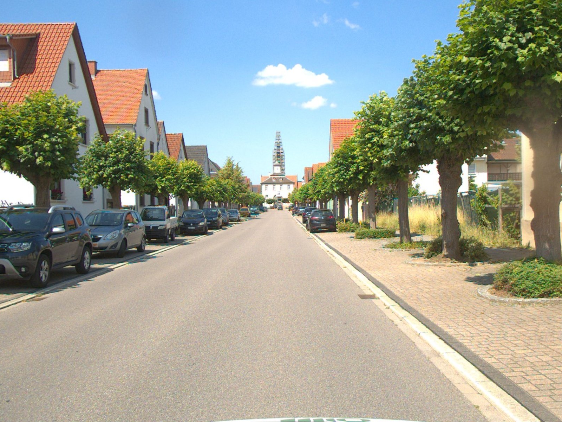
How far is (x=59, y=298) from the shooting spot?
1113 cm

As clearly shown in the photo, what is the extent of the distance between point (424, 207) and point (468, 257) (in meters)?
16.9

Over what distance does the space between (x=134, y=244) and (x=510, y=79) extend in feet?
51.5

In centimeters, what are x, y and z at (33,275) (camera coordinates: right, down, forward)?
(-508, 126, 1179)

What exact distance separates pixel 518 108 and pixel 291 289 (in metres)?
5.07

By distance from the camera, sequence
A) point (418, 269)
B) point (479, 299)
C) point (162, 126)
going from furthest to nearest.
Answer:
point (162, 126), point (418, 269), point (479, 299)

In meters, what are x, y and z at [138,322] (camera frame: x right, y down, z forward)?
(-1.98, 1.48, 7.98)

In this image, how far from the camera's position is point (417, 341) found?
6.78 metres

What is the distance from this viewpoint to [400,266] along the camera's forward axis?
14.1m

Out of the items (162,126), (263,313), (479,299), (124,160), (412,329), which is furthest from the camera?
(162,126)

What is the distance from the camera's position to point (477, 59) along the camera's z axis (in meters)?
7.76

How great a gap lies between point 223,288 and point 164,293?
1.13 m

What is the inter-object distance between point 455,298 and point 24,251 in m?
8.46

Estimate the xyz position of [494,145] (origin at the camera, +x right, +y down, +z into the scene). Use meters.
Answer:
(4.87, -1.42, 12.77)

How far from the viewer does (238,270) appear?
563 inches

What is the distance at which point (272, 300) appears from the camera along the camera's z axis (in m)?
9.60

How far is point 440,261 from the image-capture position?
13.8 m

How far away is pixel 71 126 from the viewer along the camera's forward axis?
56.1 ft

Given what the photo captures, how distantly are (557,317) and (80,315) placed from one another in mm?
6936

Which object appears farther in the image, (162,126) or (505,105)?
(162,126)

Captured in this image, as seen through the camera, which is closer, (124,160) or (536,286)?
(536,286)

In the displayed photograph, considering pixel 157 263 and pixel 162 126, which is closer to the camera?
pixel 157 263

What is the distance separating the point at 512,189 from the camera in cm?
1864
